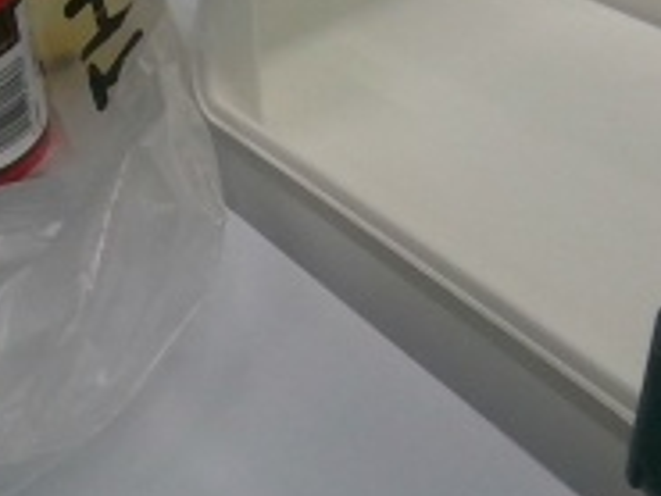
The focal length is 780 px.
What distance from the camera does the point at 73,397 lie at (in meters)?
0.151

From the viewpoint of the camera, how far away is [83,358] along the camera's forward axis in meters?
0.151

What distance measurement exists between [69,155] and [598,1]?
236mm

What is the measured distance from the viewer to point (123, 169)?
0.159 m

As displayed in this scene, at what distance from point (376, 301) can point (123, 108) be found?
3.38 inches

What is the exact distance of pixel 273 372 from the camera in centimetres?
19.7

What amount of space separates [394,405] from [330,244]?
1.85 inches

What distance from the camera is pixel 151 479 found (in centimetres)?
17.1

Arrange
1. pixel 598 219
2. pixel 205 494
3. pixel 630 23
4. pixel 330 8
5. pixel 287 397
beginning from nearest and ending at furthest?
1. pixel 205 494
2. pixel 287 397
3. pixel 598 219
4. pixel 330 8
5. pixel 630 23

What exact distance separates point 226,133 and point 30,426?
11.4cm

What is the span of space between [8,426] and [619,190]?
0.660ft

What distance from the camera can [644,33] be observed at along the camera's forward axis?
1.105 feet

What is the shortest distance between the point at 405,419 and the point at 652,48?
207 mm

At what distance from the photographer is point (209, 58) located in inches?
9.10

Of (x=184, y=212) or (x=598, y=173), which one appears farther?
(x=598, y=173)

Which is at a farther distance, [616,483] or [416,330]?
[416,330]

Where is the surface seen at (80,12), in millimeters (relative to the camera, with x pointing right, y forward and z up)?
(-81, 245, 77)

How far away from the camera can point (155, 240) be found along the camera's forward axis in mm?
168

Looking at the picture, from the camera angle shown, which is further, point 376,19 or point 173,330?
point 376,19

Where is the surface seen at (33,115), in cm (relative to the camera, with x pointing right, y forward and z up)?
(-9.1, 23.1, 4.1)

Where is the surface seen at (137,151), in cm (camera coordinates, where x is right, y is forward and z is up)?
(-4.1, 16.2, 2.1)

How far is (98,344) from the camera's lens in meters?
0.156

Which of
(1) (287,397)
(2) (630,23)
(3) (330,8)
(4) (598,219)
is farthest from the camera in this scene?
(2) (630,23)
